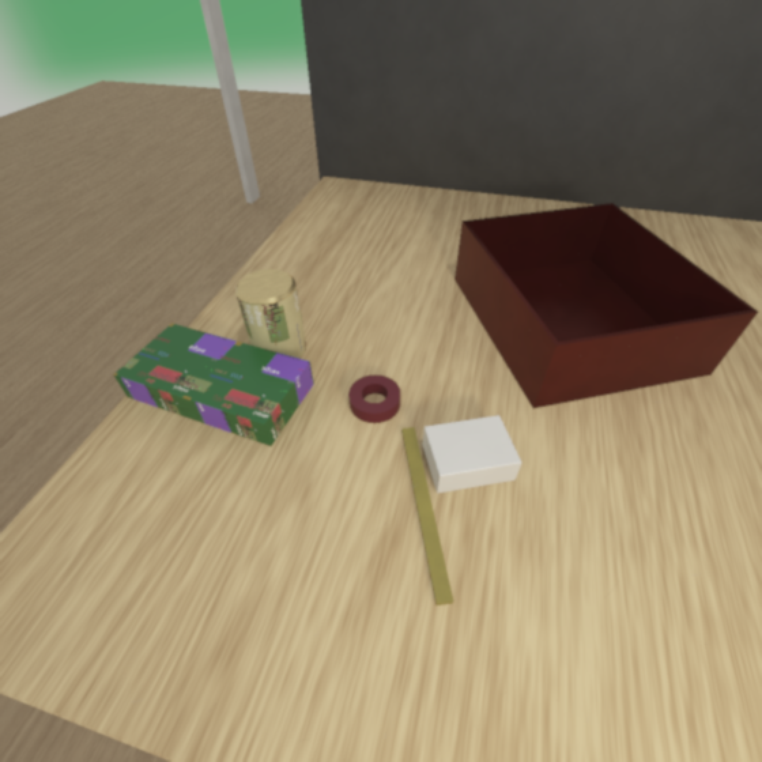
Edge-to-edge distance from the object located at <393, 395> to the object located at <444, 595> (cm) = 2.3
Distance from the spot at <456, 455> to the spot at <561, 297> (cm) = 37.8
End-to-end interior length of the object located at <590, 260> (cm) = 28.1
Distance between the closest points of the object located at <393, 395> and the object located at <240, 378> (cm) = 5.4
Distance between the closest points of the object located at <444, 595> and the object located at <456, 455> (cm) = 0.6
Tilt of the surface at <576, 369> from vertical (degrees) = 0
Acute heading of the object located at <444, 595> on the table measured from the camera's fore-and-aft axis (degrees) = 7
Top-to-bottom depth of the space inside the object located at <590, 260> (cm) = 9.9
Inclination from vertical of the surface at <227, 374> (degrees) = 90
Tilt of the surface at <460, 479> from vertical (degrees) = 1
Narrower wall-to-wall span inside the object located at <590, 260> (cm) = 24.3
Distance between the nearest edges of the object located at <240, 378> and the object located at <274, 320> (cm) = 0.6
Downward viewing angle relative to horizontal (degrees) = 46
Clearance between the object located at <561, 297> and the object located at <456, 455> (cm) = 6.6
